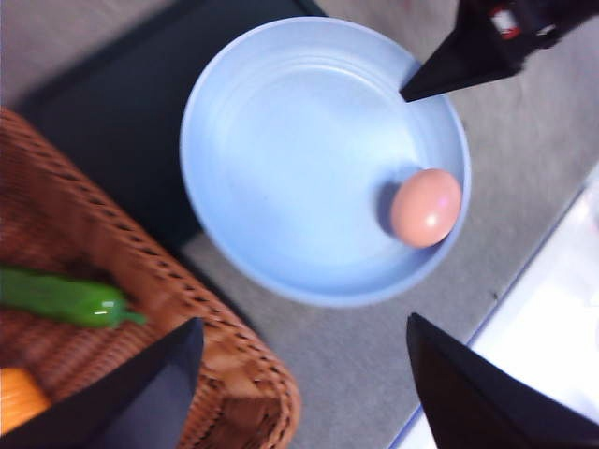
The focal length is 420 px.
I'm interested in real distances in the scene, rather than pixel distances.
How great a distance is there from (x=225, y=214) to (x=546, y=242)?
1.033 feet

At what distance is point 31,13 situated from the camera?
1.145ft

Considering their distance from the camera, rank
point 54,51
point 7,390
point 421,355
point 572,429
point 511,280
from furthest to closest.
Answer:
point 511,280 → point 54,51 → point 7,390 → point 421,355 → point 572,429

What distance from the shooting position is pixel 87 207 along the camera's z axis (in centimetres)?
26.8

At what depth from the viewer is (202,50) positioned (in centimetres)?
37.4

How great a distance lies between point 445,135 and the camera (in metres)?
0.326

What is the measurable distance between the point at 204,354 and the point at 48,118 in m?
0.218

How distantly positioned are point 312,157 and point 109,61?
0.627 feet

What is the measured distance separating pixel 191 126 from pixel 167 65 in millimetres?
115

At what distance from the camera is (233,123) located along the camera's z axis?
0.312 m

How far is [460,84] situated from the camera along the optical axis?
0.282m

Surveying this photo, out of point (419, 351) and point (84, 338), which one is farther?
point (84, 338)

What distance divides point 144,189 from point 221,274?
0.293ft

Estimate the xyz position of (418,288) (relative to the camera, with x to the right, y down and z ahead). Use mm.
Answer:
(94, 57, 374)

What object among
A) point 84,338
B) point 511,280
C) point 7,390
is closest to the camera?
point 7,390

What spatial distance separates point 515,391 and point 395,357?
0.939ft

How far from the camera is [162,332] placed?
30.5 centimetres

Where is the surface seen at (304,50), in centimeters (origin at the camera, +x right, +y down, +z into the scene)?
(-0.5, -12.7, 31.4)

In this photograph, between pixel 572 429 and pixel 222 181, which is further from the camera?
pixel 222 181

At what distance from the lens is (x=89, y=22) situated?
35.7 centimetres

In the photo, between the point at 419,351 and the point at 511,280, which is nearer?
the point at 419,351

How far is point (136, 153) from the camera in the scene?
0.338m

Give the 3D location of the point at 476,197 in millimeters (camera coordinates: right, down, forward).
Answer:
(159, -25, 411)
